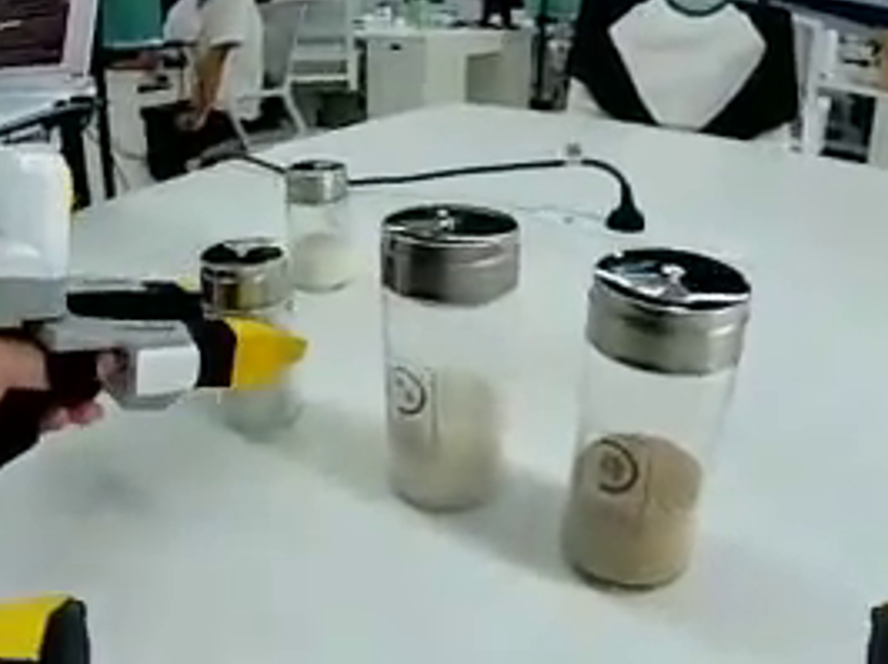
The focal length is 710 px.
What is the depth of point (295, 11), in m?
2.71
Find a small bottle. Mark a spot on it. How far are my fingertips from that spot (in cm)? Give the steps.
Where the fingertips would meet: at (534, 582), depth: about 12.8 cm
Small bottle: at (666, 311), depth: about 20.5 cm
Forward = object depth - fingertip depth = 20.5 - 12.8 = 7.7 cm
Right of the fingertips: about 4.5 cm
Down from the fingertips: about -5.0 cm
Straight-line distance = sqrt(forward^2 + right^2 + down^2) = sqrt(7.7^2 + 4.5^2 + (-5.0)^2) = 10.2 cm
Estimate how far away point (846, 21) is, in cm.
410.0
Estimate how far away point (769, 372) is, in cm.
40.7
